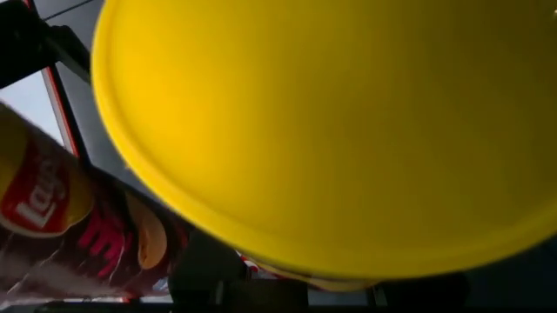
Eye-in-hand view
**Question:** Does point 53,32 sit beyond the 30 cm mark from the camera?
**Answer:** no

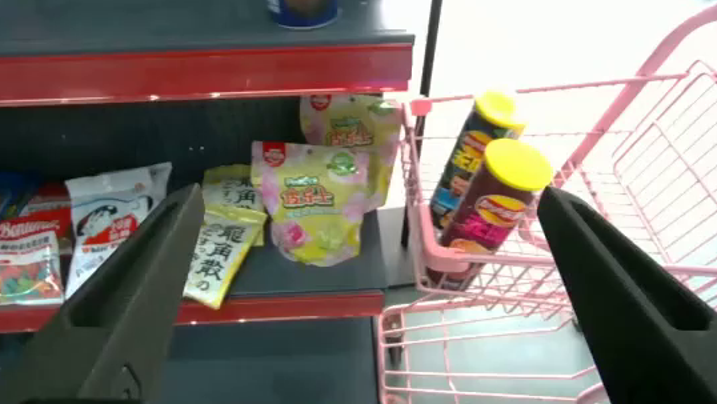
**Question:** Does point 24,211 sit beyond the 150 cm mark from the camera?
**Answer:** no

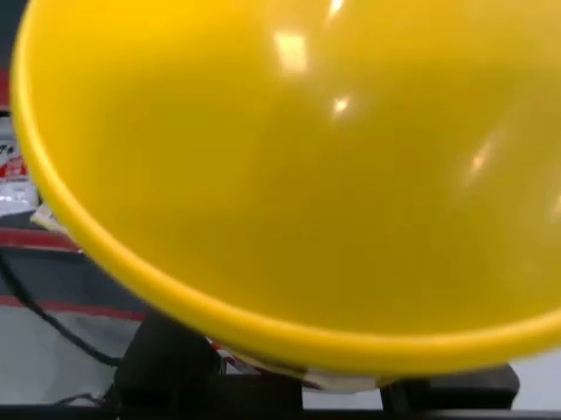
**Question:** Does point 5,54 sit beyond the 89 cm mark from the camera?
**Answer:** no

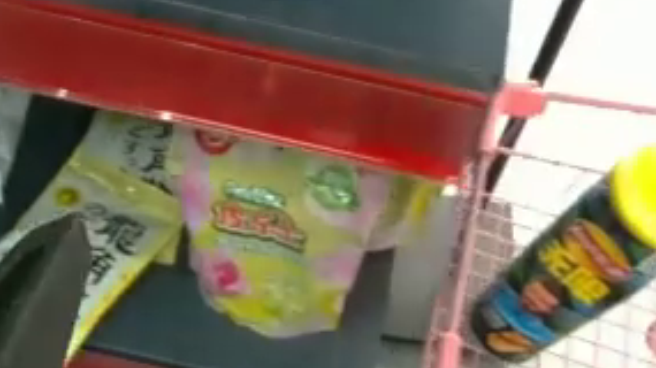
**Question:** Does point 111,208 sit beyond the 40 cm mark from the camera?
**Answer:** yes

